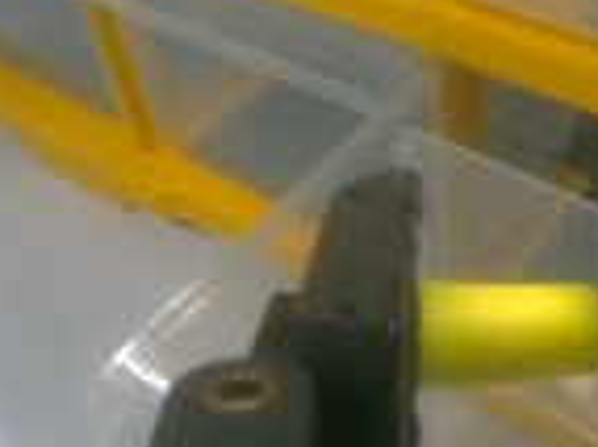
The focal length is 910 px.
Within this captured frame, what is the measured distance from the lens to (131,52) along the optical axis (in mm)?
277

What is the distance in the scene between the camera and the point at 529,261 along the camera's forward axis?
0.166 metres

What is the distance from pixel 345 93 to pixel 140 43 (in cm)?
9.9

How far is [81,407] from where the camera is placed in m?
0.268

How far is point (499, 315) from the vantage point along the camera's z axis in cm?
8.4

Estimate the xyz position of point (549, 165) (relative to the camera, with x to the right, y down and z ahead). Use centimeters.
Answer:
(5.1, -1.2, 17.9)

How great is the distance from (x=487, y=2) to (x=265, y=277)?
65 mm

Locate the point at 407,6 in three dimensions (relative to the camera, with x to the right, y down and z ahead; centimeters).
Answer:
(2.1, -4.2, 17.3)

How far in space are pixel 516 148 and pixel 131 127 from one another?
0.149 meters

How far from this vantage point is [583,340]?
0.084 m

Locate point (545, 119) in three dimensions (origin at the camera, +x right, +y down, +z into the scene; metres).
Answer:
(0.049, -0.021, 0.174)

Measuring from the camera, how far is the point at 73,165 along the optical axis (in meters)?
0.324

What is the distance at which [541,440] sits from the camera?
23.0 centimetres

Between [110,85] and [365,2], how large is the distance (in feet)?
0.416

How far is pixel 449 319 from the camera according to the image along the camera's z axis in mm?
84

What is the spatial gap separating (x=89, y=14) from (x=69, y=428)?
0.380 ft

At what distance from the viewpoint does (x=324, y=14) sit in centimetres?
19.1
